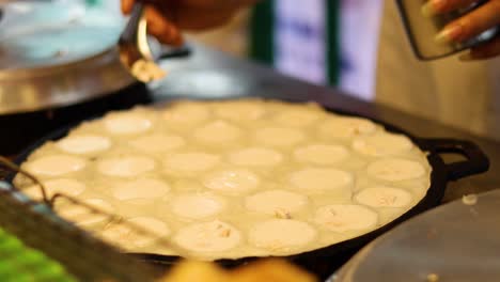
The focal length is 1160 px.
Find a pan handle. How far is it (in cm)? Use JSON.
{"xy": [462, 150], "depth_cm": 85.1}
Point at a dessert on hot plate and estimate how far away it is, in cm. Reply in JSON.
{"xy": [233, 176], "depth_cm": 83.2}
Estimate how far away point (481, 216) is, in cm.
70.1
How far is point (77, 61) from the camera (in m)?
0.934
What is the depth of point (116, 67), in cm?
95.3
